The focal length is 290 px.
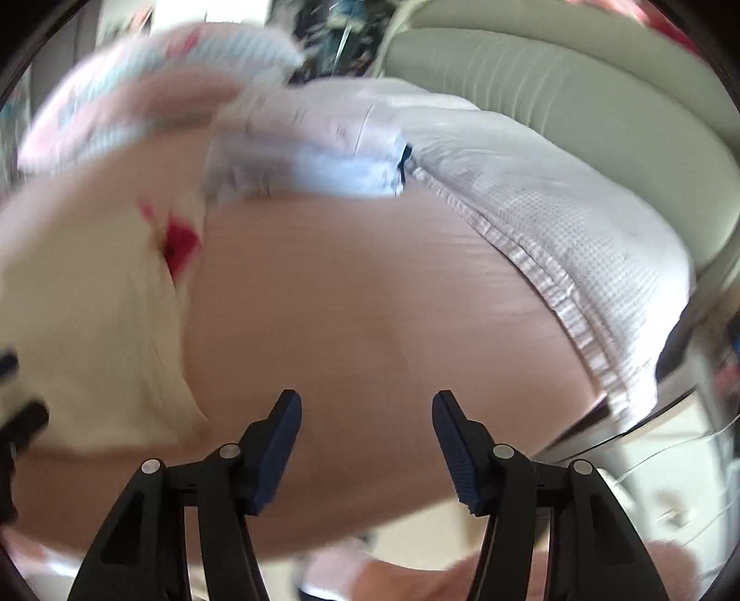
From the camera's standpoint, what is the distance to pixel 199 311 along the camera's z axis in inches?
7.61

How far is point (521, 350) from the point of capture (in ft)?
0.69

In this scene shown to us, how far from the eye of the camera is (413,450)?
0.522ft

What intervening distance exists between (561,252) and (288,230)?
0.880 ft

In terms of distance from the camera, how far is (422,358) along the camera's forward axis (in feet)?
0.66

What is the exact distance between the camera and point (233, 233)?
252 mm

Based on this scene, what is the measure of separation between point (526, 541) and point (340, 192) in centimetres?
34.4

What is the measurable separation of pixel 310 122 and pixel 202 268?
192 millimetres

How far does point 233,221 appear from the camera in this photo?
0.867 ft

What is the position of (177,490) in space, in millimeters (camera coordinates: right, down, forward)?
(-55, 49, 57)

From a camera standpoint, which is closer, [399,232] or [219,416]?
[219,416]

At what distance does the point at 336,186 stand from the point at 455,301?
0.19 m

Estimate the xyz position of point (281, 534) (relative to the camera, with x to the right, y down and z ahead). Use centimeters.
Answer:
(-4.7, 11.5, 11.6)

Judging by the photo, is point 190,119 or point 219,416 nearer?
point 219,416

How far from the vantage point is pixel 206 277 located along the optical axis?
214mm

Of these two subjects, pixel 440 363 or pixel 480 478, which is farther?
pixel 440 363

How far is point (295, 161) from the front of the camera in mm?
280

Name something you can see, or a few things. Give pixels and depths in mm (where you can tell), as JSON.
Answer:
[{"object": "pink bed sheet", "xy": [370, 300], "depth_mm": 229}, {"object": "checked cloth", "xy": [578, 222]}]
